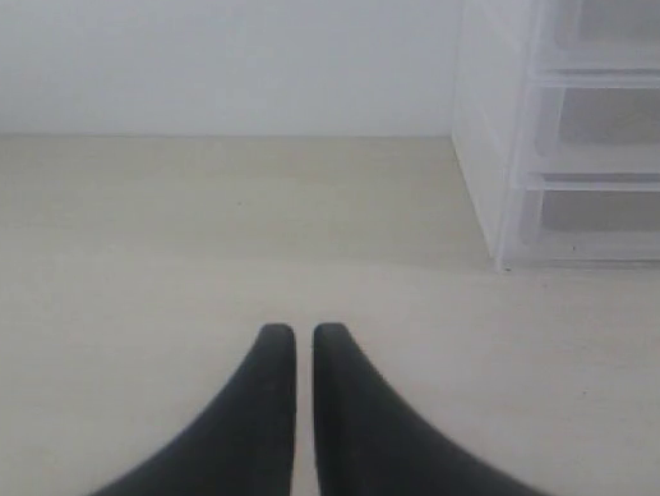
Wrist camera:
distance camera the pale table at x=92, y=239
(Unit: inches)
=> I'd estimate 20.3 inches.
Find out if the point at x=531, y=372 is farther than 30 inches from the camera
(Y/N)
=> N
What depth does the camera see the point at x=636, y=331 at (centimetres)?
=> It's about 41.8 centimetres away.
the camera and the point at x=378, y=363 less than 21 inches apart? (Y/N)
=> Y
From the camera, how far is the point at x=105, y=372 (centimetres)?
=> It's about 38.6 centimetres away.
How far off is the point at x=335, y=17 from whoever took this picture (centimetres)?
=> The point at x=335, y=17 sits about 61.9 centimetres away.
